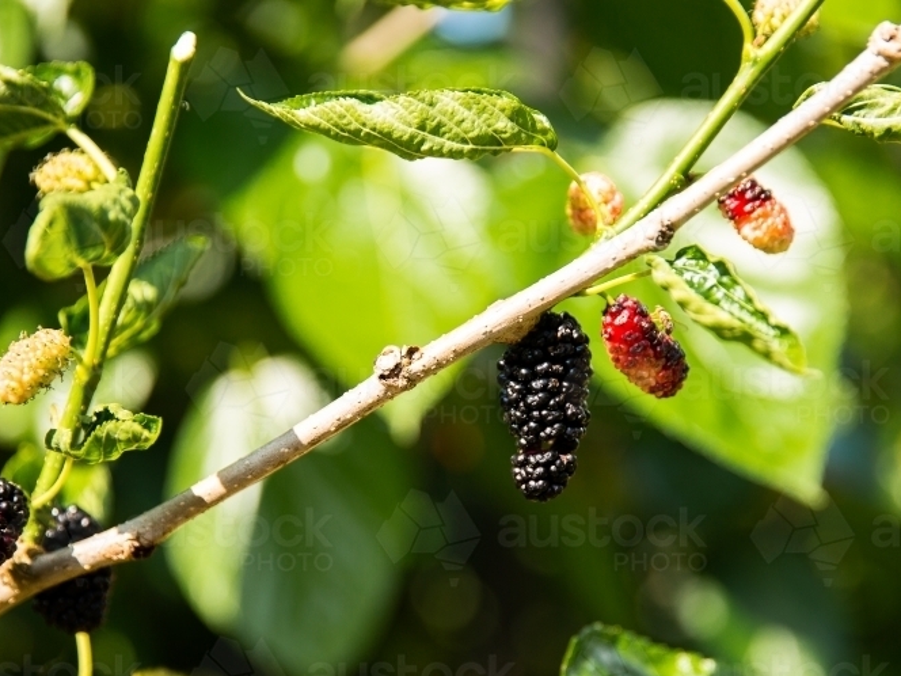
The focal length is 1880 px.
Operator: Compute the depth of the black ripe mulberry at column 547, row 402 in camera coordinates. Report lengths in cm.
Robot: In camera coordinates, the black ripe mulberry at column 547, row 402 has a depth of 26.7 centimeters.
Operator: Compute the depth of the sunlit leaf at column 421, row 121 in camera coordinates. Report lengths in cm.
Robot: In camera coordinates, the sunlit leaf at column 421, row 121 has a depth of 25.5 centimeters.
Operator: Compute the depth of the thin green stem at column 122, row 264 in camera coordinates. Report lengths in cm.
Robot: In camera coordinates, the thin green stem at column 122, row 264 has a depth of 26.4 centimeters.
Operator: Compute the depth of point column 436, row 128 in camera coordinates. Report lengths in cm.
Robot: In camera coordinates, point column 436, row 128 has a depth of 25.6 centimeters.
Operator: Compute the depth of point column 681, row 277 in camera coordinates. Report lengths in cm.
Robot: In camera coordinates, point column 681, row 277 has a depth of 26.2 centimeters.
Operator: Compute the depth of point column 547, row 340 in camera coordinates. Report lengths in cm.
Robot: In camera coordinates, point column 547, row 340 has a depth of 26.9 centimeters.
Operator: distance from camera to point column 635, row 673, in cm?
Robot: Point column 635, row 673 has a depth from the camera of 33.3 centimeters.
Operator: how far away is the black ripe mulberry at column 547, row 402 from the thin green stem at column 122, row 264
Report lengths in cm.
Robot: In the real scene, the thin green stem at column 122, row 264 and the black ripe mulberry at column 547, row 402 are separated by 6.3 centimeters, point to point.
